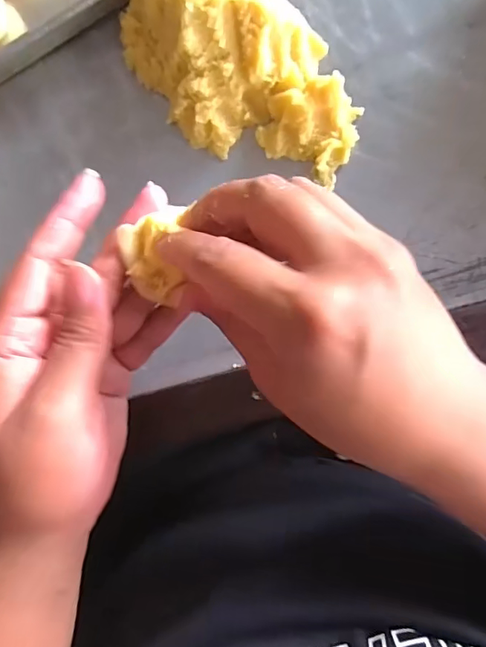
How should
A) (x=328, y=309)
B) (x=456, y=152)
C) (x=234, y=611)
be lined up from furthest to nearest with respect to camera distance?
(x=456, y=152) → (x=234, y=611) → (x=328, y=309)

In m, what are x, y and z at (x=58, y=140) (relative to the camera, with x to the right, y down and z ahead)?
(-0.122, -0.121, 0.310)

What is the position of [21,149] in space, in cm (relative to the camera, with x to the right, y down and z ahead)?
(-14.6, -11.5, 31.1)

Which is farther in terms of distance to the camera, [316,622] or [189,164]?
[189,164]

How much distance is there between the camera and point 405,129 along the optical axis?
0.279m

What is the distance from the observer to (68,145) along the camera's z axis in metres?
0.310

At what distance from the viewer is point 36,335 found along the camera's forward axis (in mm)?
203

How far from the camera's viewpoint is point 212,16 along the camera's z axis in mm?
243

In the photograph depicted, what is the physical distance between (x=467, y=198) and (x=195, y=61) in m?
0.174

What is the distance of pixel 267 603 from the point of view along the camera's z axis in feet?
0.782

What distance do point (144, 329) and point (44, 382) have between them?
62mm

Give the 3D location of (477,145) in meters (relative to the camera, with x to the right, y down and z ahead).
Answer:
(0.137, -0.105, 0.275)

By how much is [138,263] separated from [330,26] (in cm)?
19.4

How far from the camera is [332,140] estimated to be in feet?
0.915

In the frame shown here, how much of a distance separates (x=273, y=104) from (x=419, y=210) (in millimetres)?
108

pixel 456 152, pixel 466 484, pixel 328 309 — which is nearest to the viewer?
pixel 328 309

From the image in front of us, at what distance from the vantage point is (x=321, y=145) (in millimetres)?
281

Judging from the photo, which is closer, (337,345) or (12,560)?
(337,345)

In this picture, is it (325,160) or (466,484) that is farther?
(325,160)

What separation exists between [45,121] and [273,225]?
0.218 meters

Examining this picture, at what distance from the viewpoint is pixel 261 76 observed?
269 millimetres

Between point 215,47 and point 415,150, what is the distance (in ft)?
0.425

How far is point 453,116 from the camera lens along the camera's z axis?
0.276m
